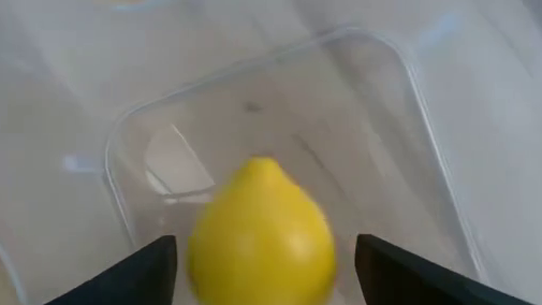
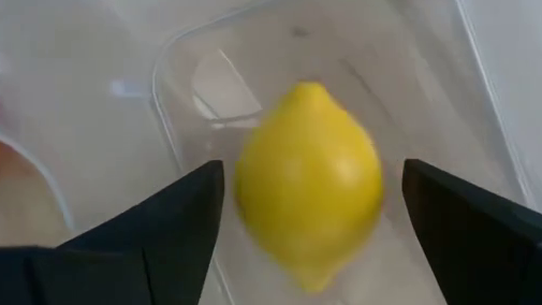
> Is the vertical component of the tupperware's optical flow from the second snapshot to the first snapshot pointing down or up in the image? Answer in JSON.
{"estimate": "down"}
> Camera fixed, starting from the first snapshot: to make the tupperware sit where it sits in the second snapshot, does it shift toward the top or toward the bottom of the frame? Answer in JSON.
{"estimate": "toward the top"}
